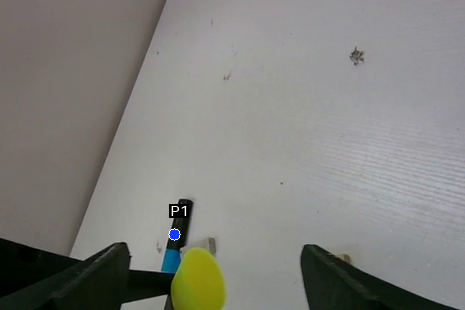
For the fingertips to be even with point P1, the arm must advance 7.8 inches.
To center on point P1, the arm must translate left.
